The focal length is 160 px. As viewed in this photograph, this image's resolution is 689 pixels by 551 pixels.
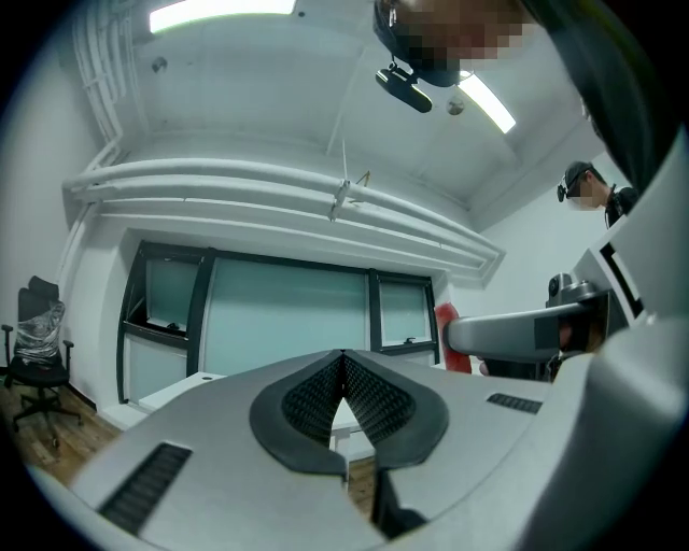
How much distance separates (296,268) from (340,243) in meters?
0.526

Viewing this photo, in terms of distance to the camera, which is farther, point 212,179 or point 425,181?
point 425,181

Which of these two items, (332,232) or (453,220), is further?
(453,220)

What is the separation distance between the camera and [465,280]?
1964 mm

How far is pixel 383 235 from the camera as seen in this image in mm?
1533

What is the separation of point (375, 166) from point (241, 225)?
183.8cm

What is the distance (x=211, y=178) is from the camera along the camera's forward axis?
0.917 meters

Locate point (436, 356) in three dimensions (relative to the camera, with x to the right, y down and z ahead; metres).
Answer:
(1.145, 1.024, 1.731)

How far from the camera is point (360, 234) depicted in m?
1.516

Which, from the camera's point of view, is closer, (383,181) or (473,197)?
(383,181)

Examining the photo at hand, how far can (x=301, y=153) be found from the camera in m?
1.622

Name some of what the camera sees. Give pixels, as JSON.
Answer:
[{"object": "meat", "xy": [458, 362]}]

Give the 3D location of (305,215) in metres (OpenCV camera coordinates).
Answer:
(-0.323, -0.489, 1.292)

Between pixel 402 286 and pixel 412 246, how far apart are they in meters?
0.513

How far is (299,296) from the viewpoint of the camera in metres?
1.544

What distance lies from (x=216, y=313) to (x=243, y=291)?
0.331 metres

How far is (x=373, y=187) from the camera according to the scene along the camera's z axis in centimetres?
178.7

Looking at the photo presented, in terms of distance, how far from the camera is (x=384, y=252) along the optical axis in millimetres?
1598
